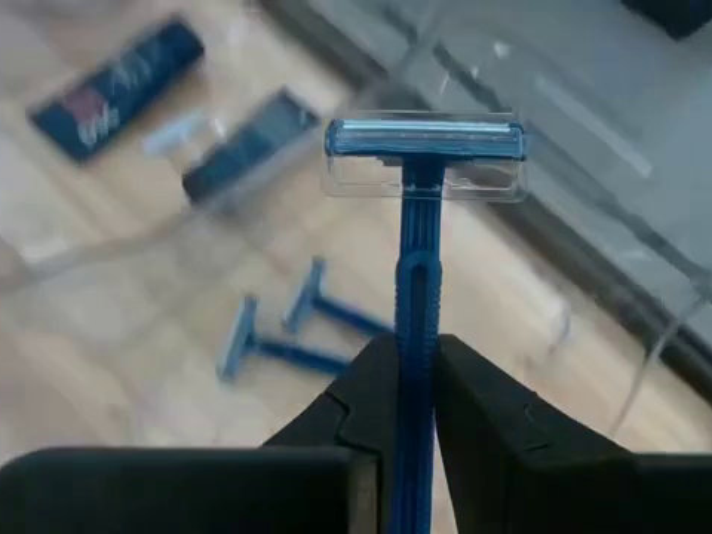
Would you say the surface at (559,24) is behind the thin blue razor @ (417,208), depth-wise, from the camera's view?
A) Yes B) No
A
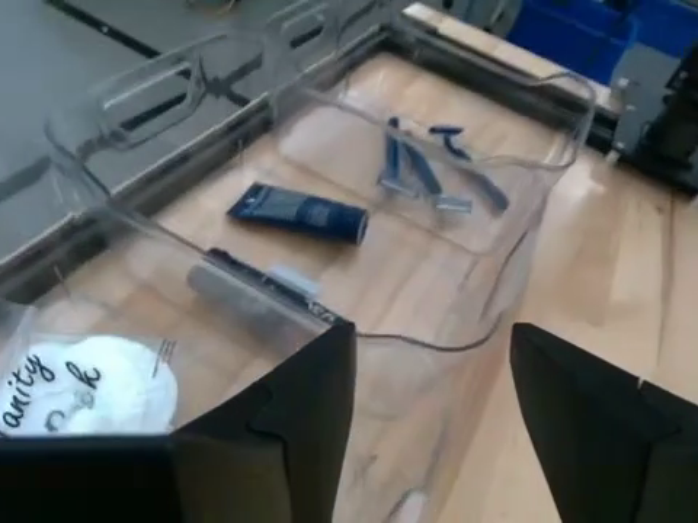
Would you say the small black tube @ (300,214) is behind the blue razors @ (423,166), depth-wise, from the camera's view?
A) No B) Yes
A
